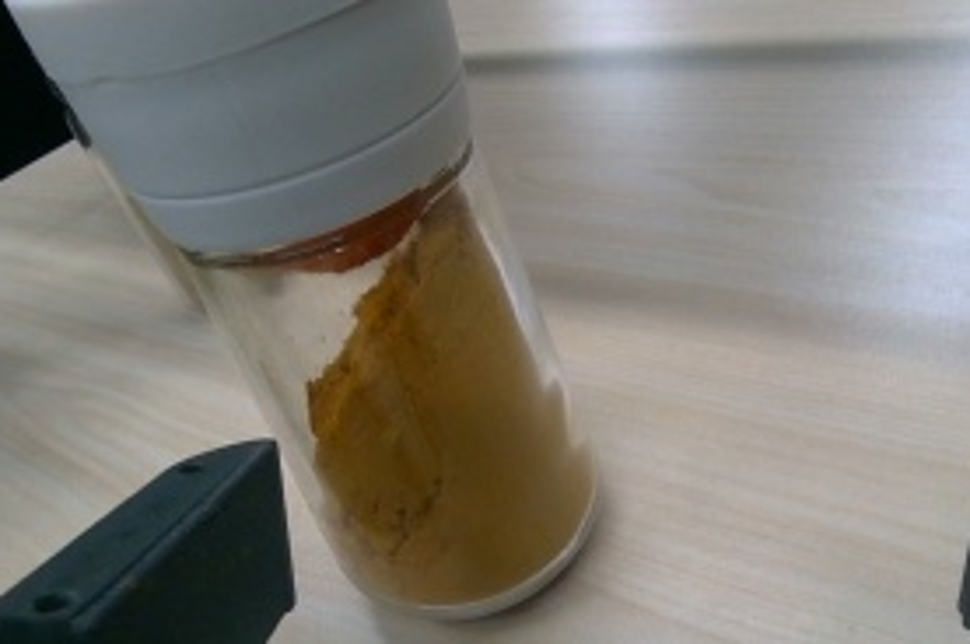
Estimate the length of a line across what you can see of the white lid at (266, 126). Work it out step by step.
Real size ≈ 4.7 cm
Endpoints: (85, 126), (467, 126)
Size in the image = 467 - 85 = 382 px
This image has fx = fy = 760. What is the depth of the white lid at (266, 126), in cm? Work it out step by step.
Distance = focal length · real size / size in the image = 760 · 4.7 / 382 = 9.4 cm
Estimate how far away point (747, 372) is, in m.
0.199
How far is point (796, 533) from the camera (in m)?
0.162
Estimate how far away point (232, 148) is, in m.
0.089
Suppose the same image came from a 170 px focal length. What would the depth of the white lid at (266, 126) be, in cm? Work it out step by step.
Distance = focal length · real size / size in the image = 170 · 4.7 / 382 = 2.1 cm
